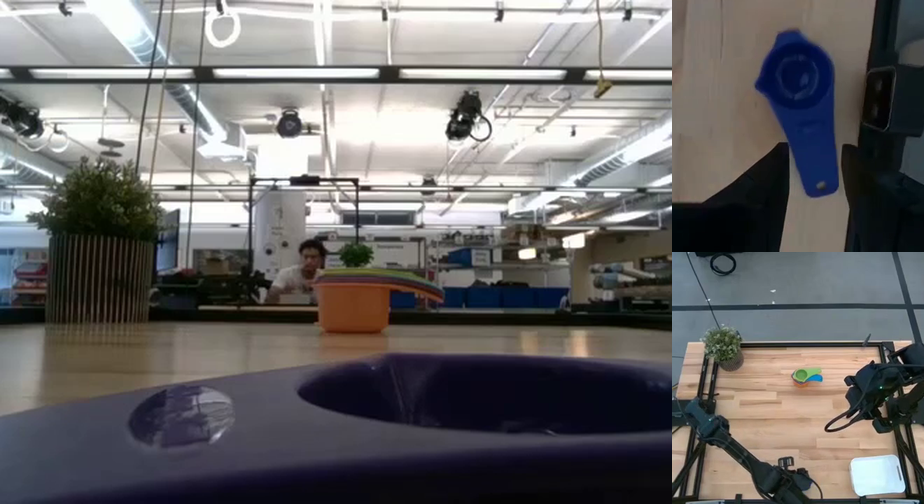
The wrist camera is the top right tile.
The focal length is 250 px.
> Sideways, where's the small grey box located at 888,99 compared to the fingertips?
Right 2.0 inches
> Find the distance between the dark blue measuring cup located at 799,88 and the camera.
7.8 inches
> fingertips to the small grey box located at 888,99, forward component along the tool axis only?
2.6 inches
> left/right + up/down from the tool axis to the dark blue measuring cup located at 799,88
Left 0.3 inches, then up 0.3 inches
